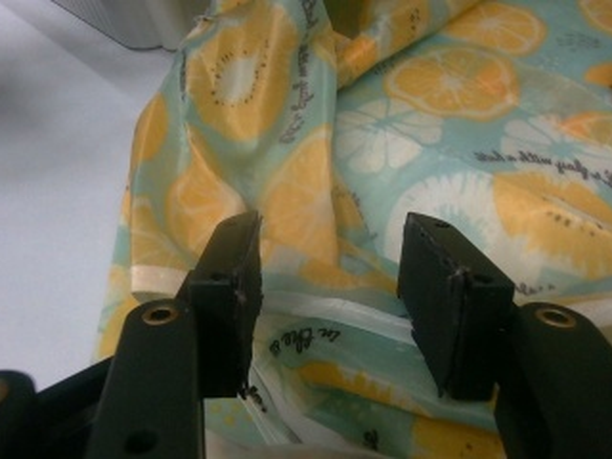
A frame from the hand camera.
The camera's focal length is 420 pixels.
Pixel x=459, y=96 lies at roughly 16.4 centimeters from the camera.
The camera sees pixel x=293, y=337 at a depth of 9.3 centimeters.
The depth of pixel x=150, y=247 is 9.8 centimeters.
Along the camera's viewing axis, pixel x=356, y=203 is 14.4 centimeters out.
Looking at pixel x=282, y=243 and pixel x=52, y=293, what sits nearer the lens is pixel x=282, y=243.
